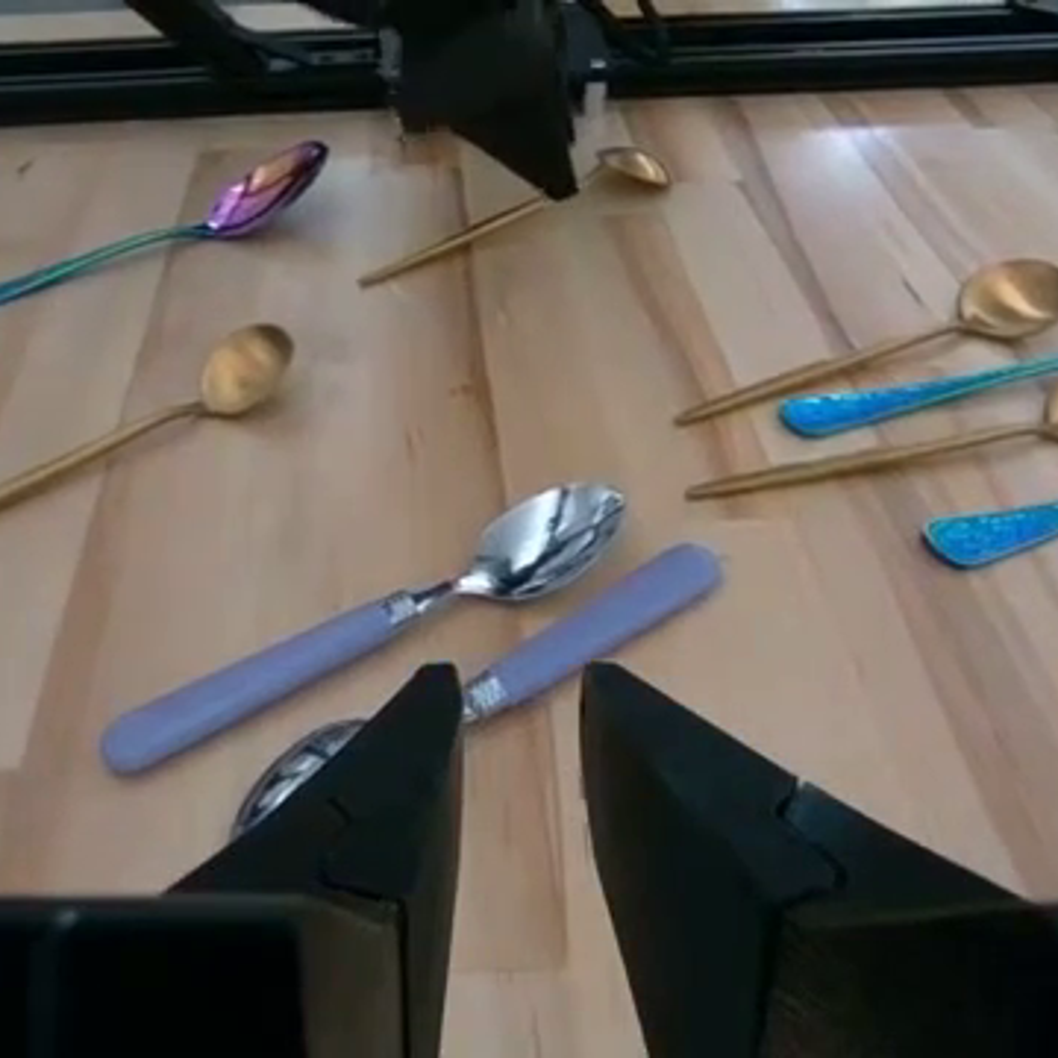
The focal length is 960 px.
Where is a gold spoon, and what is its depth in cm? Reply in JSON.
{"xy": [245, 371], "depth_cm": 35.1}
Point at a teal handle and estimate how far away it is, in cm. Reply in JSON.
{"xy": [968, 539], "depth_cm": 30.3}
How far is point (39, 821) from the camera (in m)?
0.245
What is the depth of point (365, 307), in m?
0.405
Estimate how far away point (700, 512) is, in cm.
31.7
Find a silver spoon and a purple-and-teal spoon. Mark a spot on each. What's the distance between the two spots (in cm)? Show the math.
Silver spoon: pixel (545, 542), depth: about 28.7 cm
Purple-and-teal spoon: pixel (277, 180), depth: about 44.4 cm
Offset across the image: about 19.9 cm
Depth offset = 44.4 - 28.7 = 15.7 cm
Distance = sqrt(offset across the image^2 + depth offset^2) = sqrt(19.9^2 + 15.7^2) = 25.3 cm
